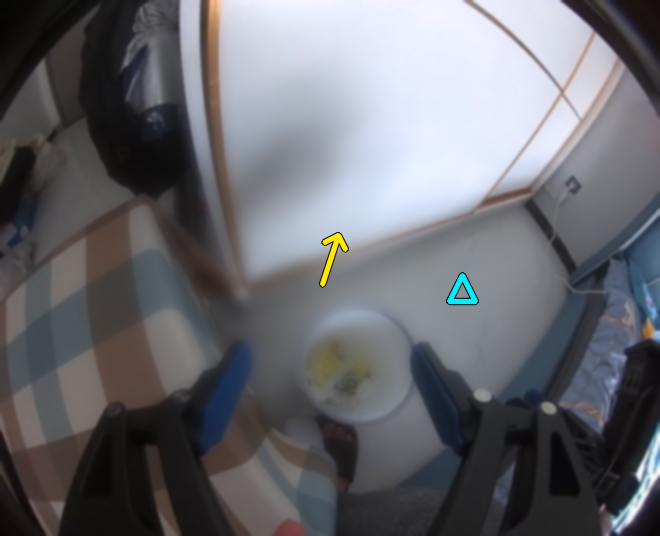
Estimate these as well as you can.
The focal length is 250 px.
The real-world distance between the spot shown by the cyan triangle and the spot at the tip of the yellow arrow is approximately 51.6 centimeters.
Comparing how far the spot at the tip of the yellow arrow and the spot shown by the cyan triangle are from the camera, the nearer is the spot at the tip of the yellow arrow.
